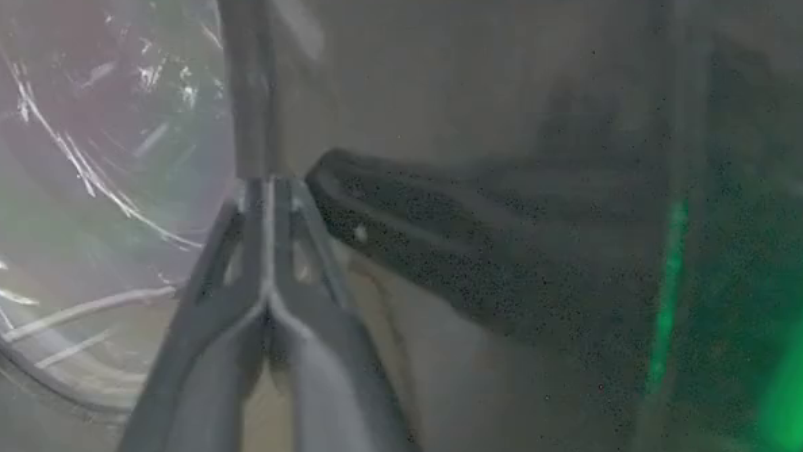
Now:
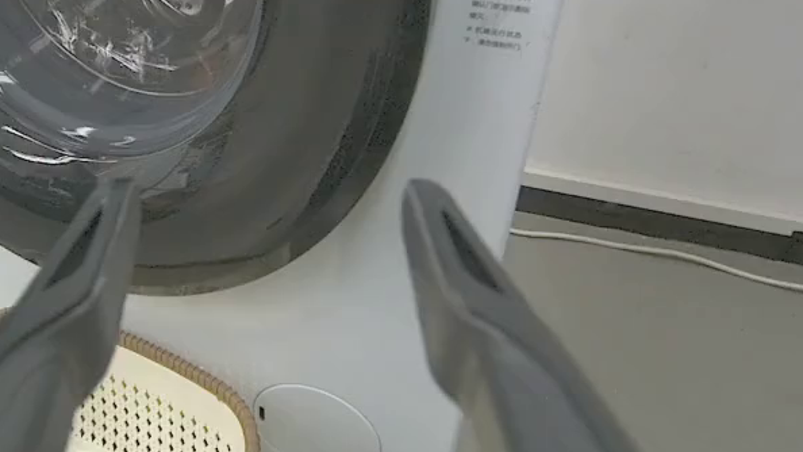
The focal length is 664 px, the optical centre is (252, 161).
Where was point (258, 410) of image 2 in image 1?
out of view
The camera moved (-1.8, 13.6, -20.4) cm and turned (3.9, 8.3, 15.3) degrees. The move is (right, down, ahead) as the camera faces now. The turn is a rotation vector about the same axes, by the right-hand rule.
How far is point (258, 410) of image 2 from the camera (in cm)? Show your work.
Match in image 1: out of view, so can't triangulate
Depth by eye ≈ 57.2 cm
